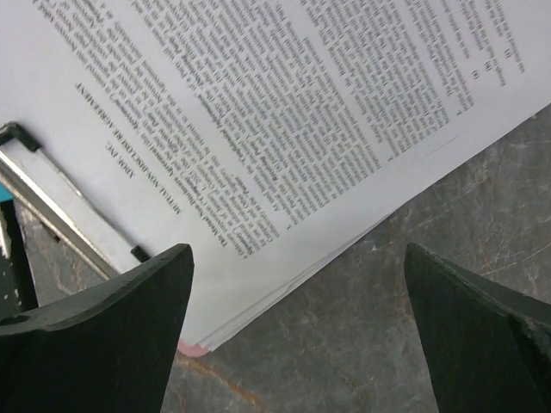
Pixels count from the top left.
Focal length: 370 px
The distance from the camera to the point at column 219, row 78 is 19 cm.
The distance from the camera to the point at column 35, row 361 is 6 cm.
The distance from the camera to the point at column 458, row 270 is 11 cm.
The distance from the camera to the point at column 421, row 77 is 20 cm.
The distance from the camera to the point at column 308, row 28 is 19 cm.
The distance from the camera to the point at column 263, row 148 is 20 cm.
